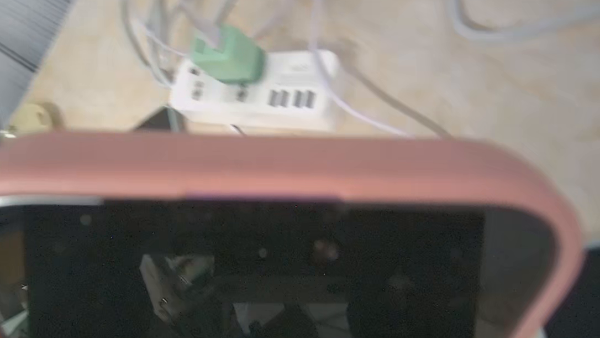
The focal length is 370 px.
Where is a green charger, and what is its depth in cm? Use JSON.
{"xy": [232, 63], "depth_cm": 27.6}
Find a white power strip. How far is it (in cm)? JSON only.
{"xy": [287, 100], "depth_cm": 28.8}
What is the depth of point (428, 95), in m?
0.262
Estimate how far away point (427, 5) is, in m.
0.272
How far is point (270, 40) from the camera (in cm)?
34.6
